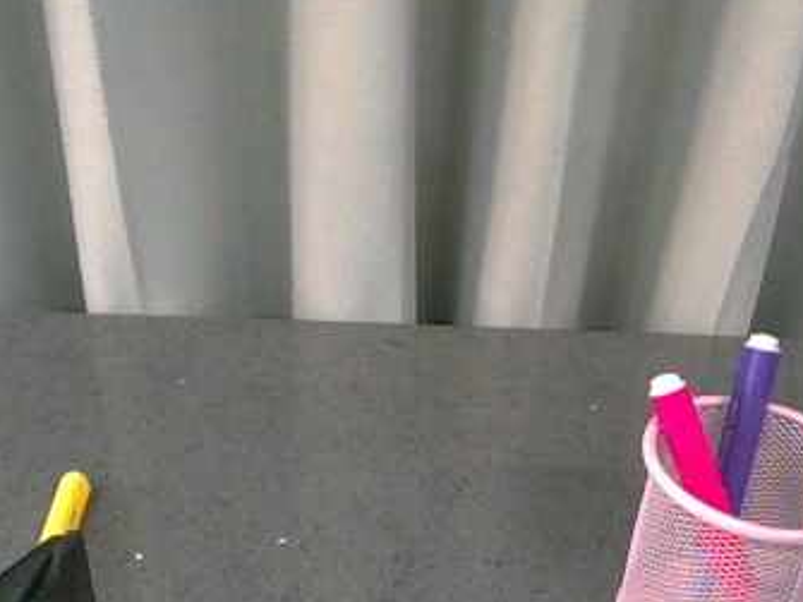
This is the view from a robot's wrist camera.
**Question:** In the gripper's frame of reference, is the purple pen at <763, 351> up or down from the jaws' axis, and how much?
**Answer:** 0.102 m down.

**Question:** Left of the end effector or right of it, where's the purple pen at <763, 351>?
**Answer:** Right.

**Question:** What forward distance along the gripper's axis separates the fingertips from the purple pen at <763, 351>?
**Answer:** 0.234 m.

